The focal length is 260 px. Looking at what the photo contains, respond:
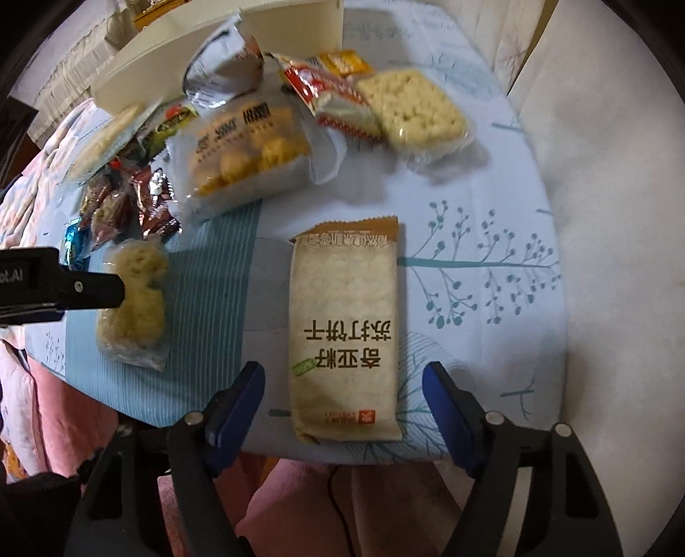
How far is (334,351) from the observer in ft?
0.455

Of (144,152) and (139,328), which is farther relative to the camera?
(144,152)

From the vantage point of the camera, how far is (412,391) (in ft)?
0.486

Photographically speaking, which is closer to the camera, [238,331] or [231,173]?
[231,173]

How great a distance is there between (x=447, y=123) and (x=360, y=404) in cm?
18.9

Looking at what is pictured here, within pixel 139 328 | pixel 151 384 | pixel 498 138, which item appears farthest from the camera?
pixel 498 138

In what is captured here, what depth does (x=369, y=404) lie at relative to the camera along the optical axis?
135mm

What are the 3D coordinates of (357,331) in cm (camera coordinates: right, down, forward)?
(0.7, 2.0, 14.1)

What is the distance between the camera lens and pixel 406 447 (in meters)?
0.143

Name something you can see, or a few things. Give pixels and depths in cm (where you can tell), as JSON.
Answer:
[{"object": "white curtain", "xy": [600, 172]}, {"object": "tan cracker packet", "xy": [345, 330], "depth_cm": 14.1}, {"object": "cream storage bin", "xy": [299, 30]}]

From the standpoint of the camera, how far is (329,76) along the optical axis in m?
0.134

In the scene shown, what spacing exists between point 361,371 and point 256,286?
0.271ft

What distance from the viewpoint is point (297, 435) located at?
0.134m

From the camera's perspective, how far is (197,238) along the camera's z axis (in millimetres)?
165

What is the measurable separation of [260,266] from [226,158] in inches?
2.88

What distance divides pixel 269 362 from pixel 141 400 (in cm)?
12.2

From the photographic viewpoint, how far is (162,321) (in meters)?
0.145

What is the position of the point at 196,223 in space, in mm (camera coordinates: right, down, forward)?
(-106, -51, 162)
